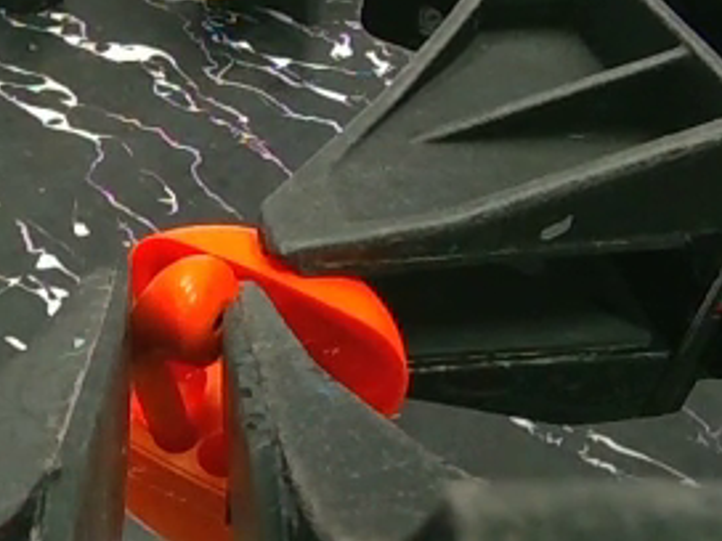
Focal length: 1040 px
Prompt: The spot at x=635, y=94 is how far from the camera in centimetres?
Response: The spot at x=635, y=94 appears at a camera distance of 18.4 cm.

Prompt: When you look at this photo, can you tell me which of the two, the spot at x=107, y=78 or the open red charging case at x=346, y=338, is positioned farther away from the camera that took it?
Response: Comparing the open red charging case at x=346, y=338 and the spot at x=107, y=78, the more distant object is the spot at x=107, y=78.

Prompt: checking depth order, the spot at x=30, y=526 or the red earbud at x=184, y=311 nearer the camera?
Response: Between the spot at x=30, y=526 and the red earbud at x=184, y=311, the one that comes first in depth is the spot at x=30, y=526.

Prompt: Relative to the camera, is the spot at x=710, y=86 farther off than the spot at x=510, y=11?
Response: no

